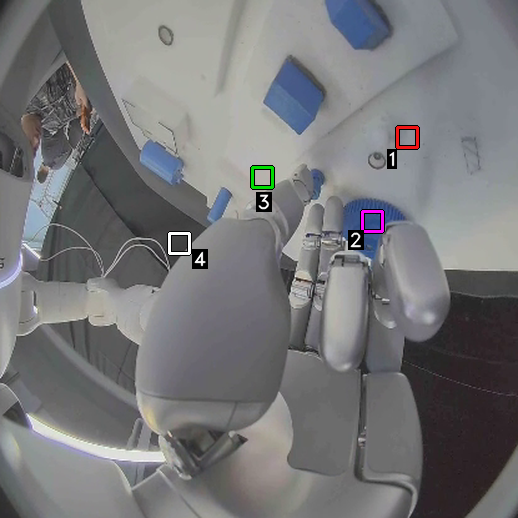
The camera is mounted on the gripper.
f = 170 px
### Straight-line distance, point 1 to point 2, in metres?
Straight line: 0.063 meters.

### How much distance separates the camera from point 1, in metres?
0.056 meters from the camera.

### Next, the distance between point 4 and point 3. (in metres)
That's roughly 1.041 meters.

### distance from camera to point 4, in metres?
Its depth is about 1.053 meters.

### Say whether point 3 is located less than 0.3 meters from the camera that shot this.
yes

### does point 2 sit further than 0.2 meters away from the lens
no

